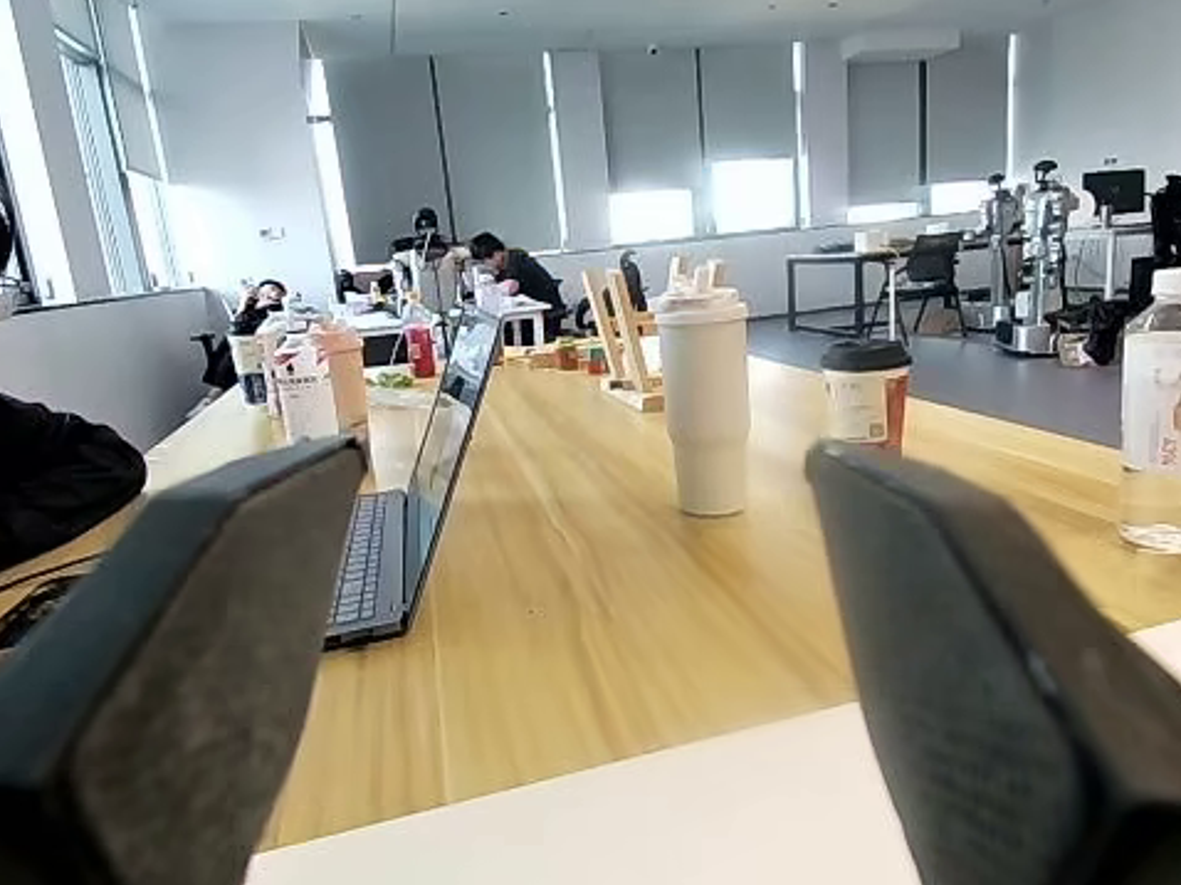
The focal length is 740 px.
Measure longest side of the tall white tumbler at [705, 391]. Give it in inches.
8.7 inches end to end.
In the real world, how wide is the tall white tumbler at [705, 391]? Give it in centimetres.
It's about 7.1 centimetres across.
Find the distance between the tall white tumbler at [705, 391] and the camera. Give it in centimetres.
The camera is 61.1 centimetres from the tall white tumbler at [705, 391].
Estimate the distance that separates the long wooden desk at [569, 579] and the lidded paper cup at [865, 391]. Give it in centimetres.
29.5 centimetres or so.
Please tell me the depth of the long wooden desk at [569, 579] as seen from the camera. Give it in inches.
Its depth is about 21.7 inches.
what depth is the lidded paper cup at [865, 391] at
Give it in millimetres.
627 millimetres, roughly.
